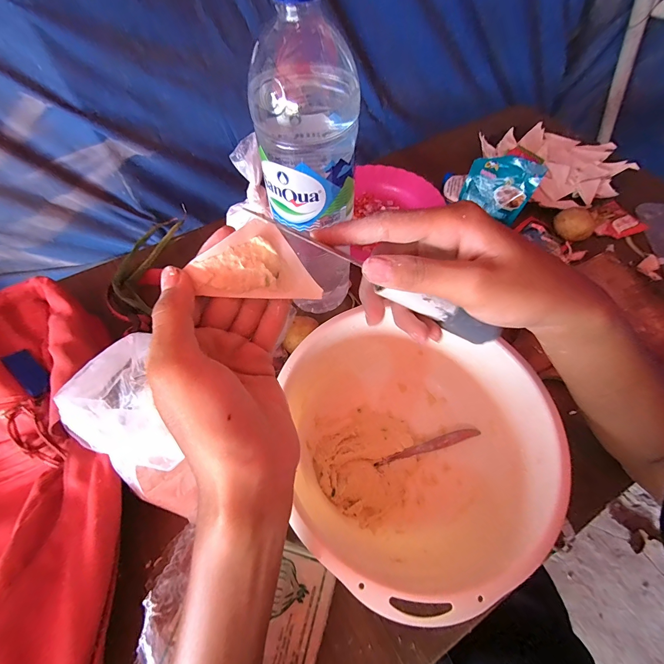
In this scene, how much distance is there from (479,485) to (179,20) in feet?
2.463

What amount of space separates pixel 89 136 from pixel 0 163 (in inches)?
5.60

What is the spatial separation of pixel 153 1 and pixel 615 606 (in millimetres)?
1632

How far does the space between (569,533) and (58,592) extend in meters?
0.451

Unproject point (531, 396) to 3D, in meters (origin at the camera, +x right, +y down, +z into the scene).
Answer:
(0.181, 0.059, 0.299)

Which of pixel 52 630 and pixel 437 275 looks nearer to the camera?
pixel 437 275

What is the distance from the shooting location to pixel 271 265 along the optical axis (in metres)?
0.196

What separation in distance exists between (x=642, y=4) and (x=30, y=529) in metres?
1.541

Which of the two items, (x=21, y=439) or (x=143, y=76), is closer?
(x=21, y=439)

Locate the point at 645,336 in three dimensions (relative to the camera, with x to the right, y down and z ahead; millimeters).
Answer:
(400, 5, 419)

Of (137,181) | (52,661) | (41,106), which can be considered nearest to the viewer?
(52,661)

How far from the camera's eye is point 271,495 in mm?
161

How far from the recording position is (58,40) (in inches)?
17.39

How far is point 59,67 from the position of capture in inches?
18.14

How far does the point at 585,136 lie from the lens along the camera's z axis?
3.704 feet

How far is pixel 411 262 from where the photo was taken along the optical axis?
7.30 inches

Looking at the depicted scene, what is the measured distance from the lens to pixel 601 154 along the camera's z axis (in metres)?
0.569

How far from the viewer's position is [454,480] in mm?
346

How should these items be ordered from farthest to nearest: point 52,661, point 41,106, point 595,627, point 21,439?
point 595,627
point 41,106
point 21,439
point 52,661

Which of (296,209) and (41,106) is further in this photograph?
(41,106)

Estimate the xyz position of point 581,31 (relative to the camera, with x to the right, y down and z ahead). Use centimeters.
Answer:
(67.5, -81.1, 88.8)

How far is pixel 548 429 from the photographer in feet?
0.919

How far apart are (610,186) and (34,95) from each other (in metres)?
0.904
